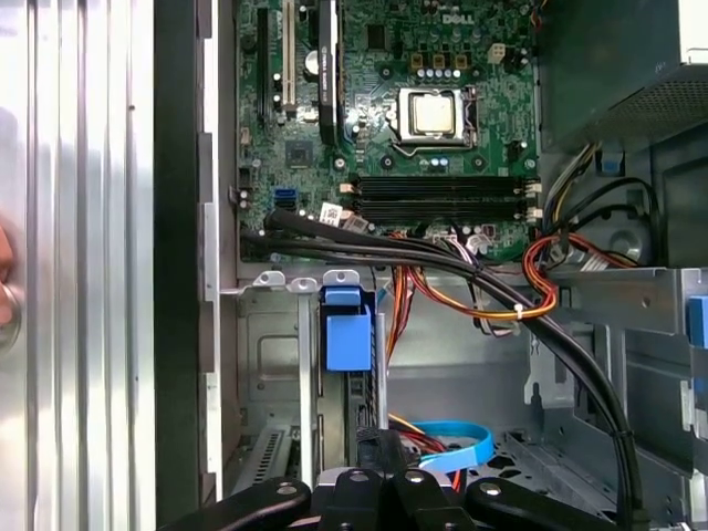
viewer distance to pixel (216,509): 94 mm
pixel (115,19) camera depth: 365 mm
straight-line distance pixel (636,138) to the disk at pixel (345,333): 295 mm
